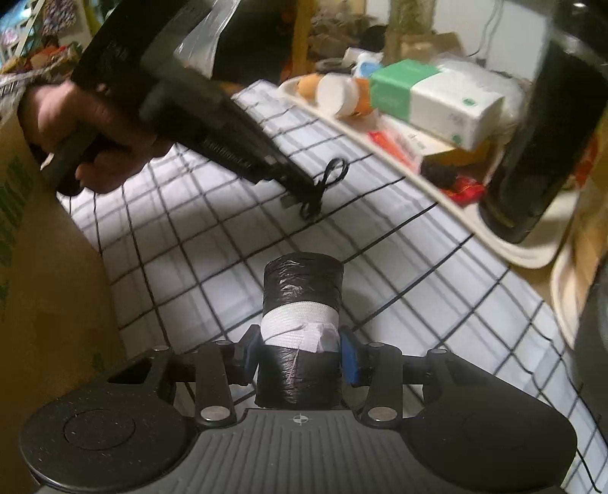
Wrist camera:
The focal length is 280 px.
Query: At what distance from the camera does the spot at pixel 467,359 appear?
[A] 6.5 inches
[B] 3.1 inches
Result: [A] 6.5 inches
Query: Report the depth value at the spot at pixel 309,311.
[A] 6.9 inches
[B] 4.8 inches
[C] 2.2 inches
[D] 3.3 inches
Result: [B] 4.8 inches
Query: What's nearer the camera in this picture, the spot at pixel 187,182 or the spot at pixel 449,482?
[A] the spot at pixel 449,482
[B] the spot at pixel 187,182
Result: [A] the spot at pixel 449,482
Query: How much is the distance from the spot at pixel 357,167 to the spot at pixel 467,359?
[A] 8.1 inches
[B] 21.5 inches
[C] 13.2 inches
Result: [A] 8.1 inches
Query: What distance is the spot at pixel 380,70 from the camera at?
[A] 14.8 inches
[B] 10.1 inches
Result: [B] 10.1 inches
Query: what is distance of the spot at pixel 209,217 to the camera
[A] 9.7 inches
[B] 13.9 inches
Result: [A] 9.7 inches
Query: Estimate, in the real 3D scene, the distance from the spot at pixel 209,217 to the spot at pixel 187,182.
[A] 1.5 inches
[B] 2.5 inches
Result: [B] 2.5 inches
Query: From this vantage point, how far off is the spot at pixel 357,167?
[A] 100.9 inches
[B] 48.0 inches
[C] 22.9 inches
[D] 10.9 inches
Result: [D] 10.9 inches
